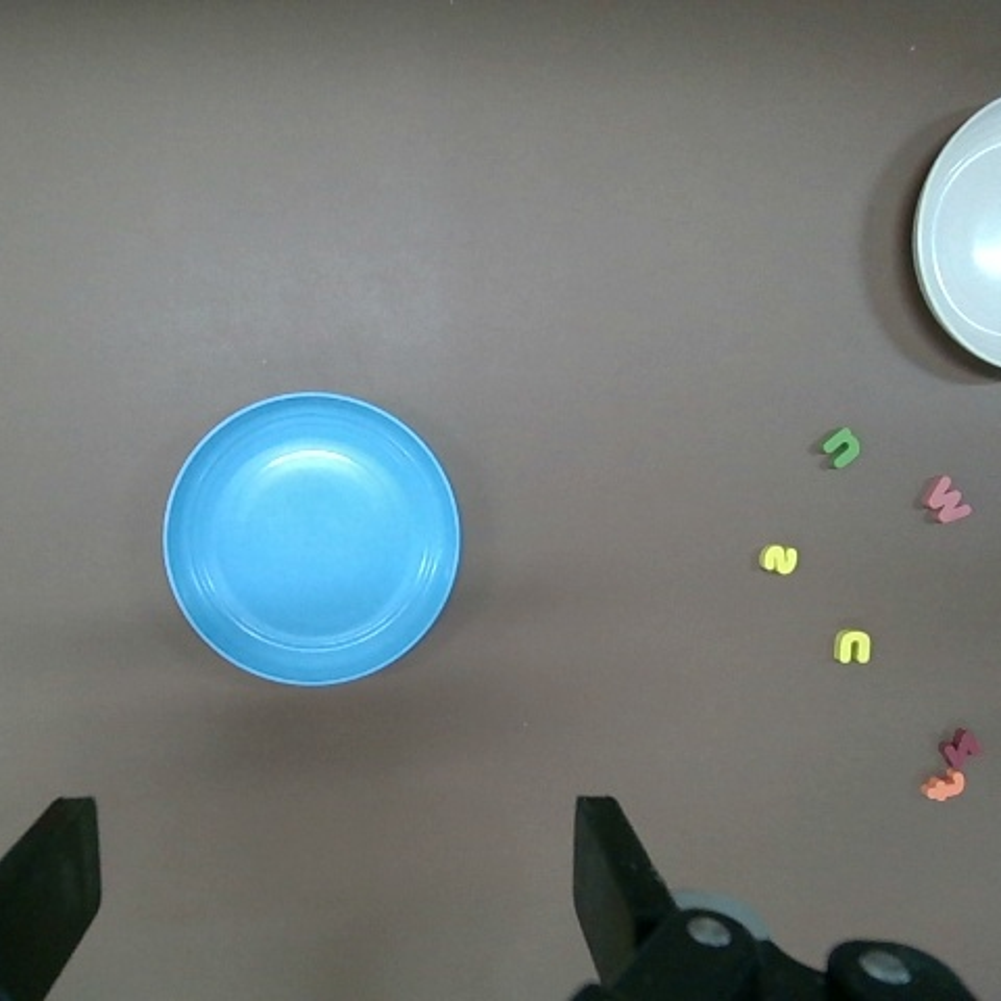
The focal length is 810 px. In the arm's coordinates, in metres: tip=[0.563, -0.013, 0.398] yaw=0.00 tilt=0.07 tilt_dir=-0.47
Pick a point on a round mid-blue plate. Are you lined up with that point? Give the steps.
Round mid-blue plate: pixel (311, 541)
Going straight down, the gripper lands at: (339, 531)
Offset right in the image ≈ -0.019 m
Offset up in the image ≈ -0.006 m
Image right, in the arm's axes = (cos(yaw), sin(yaw)) = (cos(0.00), sin(0.00)) = (1.000, 0.000)
Image up, in the arm's axes = (-sin(yaw), cos(yaw)) = (0.000, 1.000)
Move = offset right · image right + offset up · image up = -0.019 · (1.000, 0.000) + (-0.006) · (0.000, 1.000) = (-0.019, -0.006) m
New position = tip + move = (0.563, -0.013) + (-0.019, -0.006) = (0.544, -0.019) m
Distance to move = √((-0.019)² + (-0.006)²) = 0.01992 m
Lined up (within 0.02 m)? 0.01992 < 0.02, so yes
